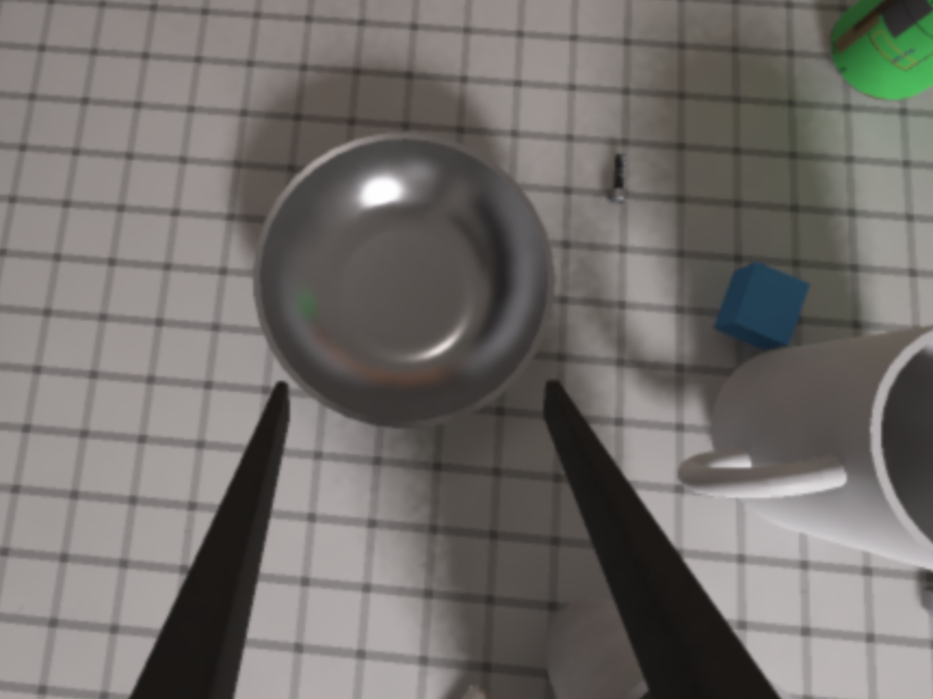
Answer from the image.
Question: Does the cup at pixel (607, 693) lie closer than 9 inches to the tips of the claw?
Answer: yes

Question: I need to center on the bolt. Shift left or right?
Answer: right

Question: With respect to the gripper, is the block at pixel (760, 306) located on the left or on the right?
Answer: right

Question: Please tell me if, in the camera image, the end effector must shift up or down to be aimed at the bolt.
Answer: up

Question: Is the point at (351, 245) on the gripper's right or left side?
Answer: left

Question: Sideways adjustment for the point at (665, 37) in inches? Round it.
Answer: right by 5

